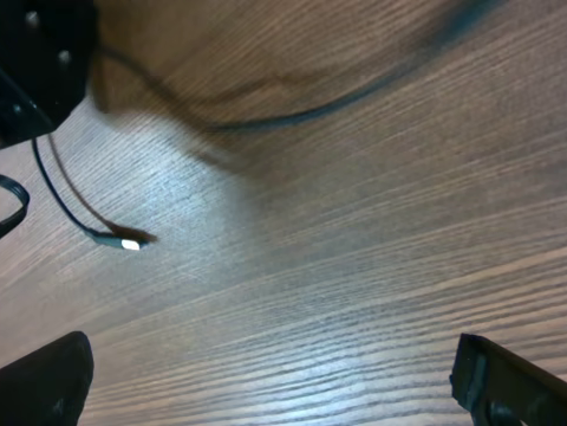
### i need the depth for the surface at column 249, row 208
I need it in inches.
9.0 in

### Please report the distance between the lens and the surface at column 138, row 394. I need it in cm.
32.3 cm

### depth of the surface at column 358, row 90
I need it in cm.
18.6 cm

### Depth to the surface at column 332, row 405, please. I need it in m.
0.240 m

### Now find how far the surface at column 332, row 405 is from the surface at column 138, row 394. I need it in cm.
17.8 cm

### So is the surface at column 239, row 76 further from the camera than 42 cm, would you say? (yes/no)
No

